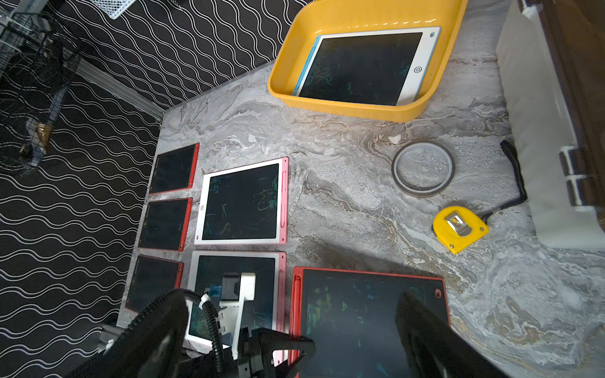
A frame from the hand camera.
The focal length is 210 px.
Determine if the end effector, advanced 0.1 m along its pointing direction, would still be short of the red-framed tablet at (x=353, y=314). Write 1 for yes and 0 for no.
1
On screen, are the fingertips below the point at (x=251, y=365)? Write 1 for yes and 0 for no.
0
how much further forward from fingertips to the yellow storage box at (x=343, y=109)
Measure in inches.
14.6 in
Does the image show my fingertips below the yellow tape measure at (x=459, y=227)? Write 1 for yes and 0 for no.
1
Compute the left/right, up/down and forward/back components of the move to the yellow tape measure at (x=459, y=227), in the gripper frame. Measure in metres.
0.239 m right, 0.100 m down, 0.189 m forward
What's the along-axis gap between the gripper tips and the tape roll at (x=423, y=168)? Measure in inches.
11.2 in
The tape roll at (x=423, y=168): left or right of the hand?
right
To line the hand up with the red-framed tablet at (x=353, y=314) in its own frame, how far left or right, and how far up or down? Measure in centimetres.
8.1 cm right, 19.1 cm down
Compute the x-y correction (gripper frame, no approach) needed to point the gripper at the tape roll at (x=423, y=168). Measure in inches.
8.9 in right, 2.1 in down
